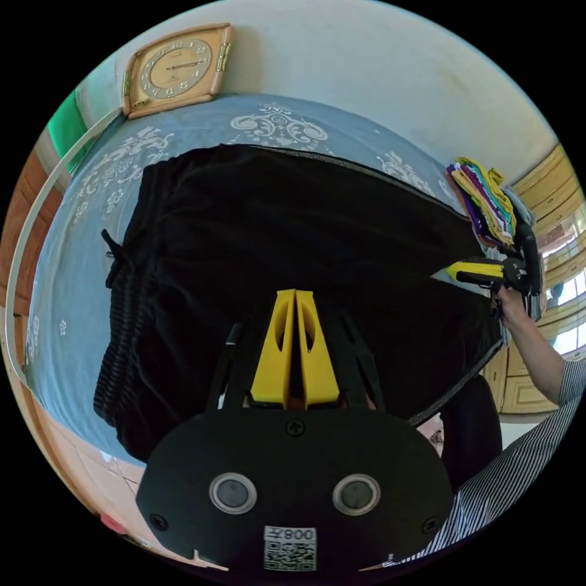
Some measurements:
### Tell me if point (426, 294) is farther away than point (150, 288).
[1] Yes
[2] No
1

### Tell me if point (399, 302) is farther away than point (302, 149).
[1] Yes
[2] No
2

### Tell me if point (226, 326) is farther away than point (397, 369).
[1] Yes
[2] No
2

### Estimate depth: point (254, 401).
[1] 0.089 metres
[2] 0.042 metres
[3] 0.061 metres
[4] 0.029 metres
3

